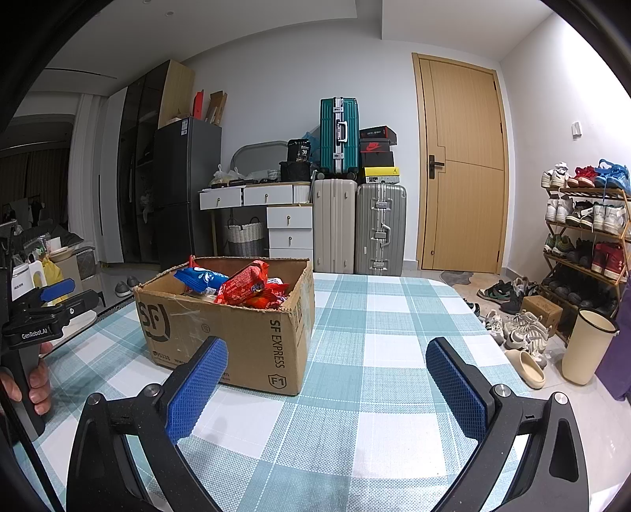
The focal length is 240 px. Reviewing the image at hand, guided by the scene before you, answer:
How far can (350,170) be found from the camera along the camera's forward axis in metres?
1.68

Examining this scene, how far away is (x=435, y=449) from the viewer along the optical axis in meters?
0.15

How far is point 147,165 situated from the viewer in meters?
1.91

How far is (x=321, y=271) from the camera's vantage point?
1.86m

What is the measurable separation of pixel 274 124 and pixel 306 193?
95.5 cm

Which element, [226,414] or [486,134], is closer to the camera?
[226,414]

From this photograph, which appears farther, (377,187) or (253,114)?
(253,114)

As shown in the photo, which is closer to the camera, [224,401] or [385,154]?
[224,401]

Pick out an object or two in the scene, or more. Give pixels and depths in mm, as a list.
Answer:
- bench (394, 354): 298 mm

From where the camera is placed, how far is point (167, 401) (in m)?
0.06

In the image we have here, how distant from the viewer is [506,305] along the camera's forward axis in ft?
4.30

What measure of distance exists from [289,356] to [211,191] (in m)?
1.98

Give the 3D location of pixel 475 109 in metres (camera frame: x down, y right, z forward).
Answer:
(-1.700, 1.554, 1.747)

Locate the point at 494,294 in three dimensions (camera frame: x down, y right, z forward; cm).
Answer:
(16.8, 120.1, 142.4)

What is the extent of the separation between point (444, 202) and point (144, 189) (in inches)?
123.96

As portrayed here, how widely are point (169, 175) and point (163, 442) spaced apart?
2.48 meters

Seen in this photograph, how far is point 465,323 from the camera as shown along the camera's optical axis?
1.180ft

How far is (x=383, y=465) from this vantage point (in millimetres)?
145
